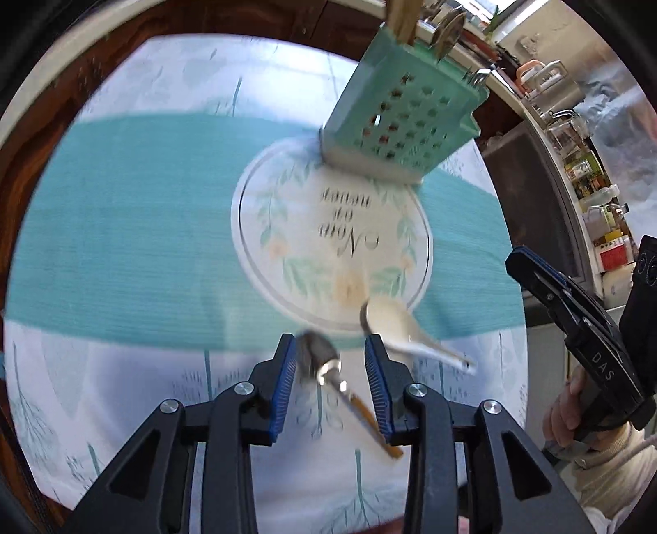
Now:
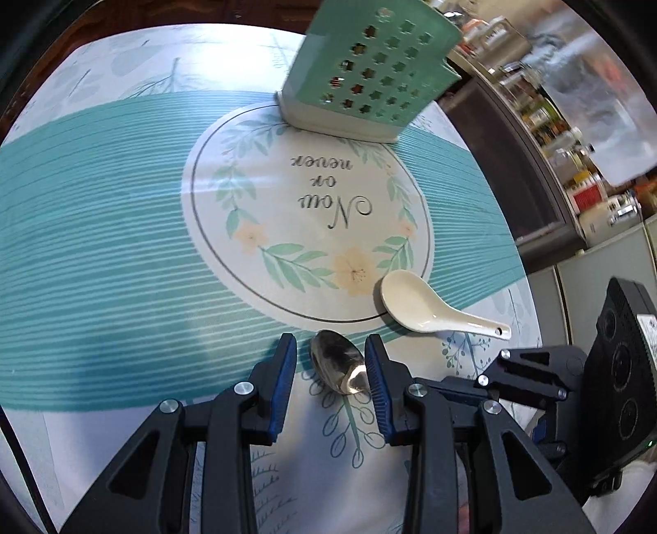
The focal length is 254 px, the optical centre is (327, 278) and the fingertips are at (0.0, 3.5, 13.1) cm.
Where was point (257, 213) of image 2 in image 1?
[285, 233]
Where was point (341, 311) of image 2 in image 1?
[331, 317]
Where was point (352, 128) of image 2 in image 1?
[378, 170]
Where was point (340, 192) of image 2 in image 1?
[354, 225]
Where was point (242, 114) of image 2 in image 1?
[288, 146]
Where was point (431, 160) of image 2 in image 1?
[451, 204]
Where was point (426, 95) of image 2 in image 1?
[447, 147]
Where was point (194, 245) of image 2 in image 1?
[235, 248]
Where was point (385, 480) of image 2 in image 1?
[336, 459]
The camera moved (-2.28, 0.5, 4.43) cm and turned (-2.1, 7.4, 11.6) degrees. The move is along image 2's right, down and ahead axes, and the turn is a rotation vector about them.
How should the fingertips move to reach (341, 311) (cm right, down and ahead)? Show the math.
Same point in image 1: (331, 317)
Lens distortion: small
With the camera's turn undone = (331, 317) rotated by (2.1, -7.4, -11.6) degrees = (305, 309)
Disparity in x = 305 − 341 = -36 px
Pixels from centre = 305 − 327 = -22 px
Depth = (focal length × move right − pixels from centre × move ahead) ÷ disparity = (254 × (-2.28) − (-22) × 4.43) ÷ (-36) = (-579.12 − (-97.46)) ÷ (-36) = -481.66 ÷ (-36) = 13.4 cm
Right of the camera = (x − centre x) × depth ÷ focal length = (341 − 327) × 13.4 ÷ 254 = 0.7 cm
Down from the camera = (y − centre y) × depth ÷ focal length = (311 − 278) × 13.4 ÷ 254 = 1.7 cm
Offset = (right, down, depth) − fingertips = (0.7, 1.7, 13.4) − (0.0, 3.5, 13.1) = (0.7, -1.8, 0.3) cm
Between the fingers? maybe
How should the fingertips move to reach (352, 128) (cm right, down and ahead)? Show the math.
Same point in image 1: (378, 170)
Lens distortion: large, but it mostly cancels out here
With the camera's turn undone = (378, 170) rotated by (2.1, -7.4, -11.6) degrees = (322, 155)
Disparity in x = 322 − 352 = -30 px
Pixels from centre = 322 − 327 = -5 px
Depth = (focal length × move right − pixels from centre × move ahead) ÷ disparity = (254 × (-2.28) − (-5) × 4.43) ÷ (-30) = (-579.12 − (-22.15)) ÷ (-30) = -556.97 ÷ (-30) = 18.6 cm
Right of the camera ≈ 2.2 cm
Down from the camera ≈ -12.7 cm
Offset = (right, down, depth) − fingertips = (2.2, -12.7, 18.6) − (0.0, 3.5, 13.1) = (2.2, -16.2, 5.5) cm
Between the fingers? no
